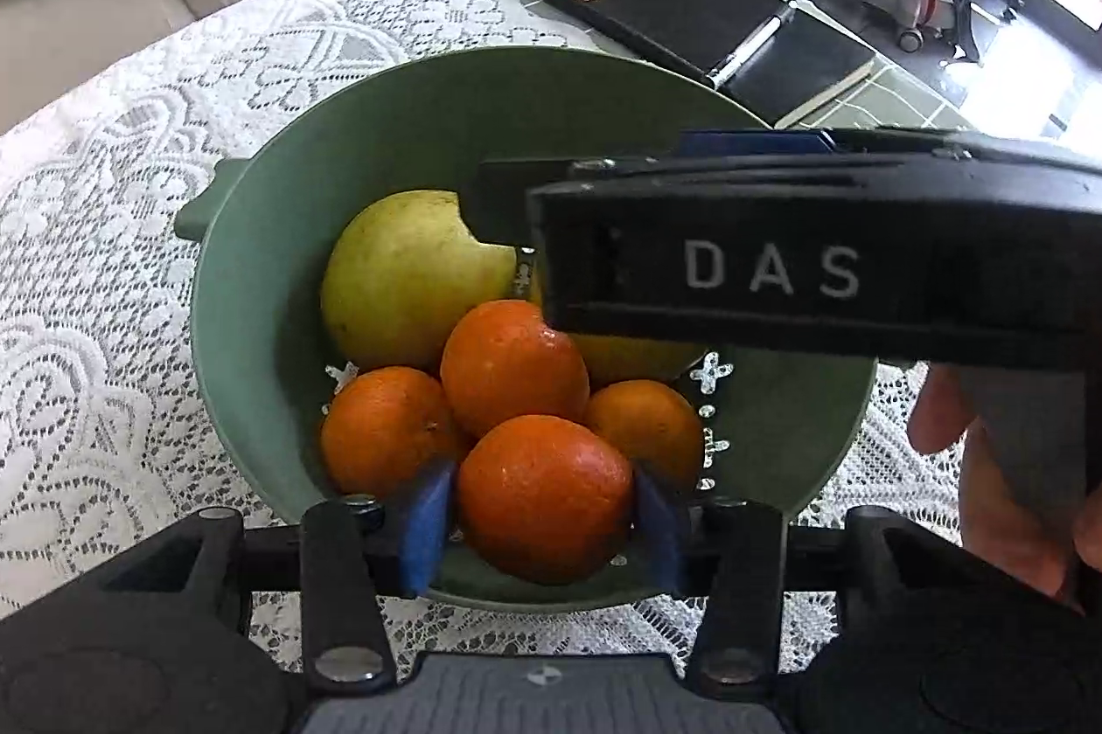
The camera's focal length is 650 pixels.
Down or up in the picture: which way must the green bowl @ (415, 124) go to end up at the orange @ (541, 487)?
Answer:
Down
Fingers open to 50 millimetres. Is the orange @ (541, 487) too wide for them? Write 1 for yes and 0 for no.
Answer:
0
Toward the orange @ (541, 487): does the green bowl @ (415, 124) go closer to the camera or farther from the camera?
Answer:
Closer
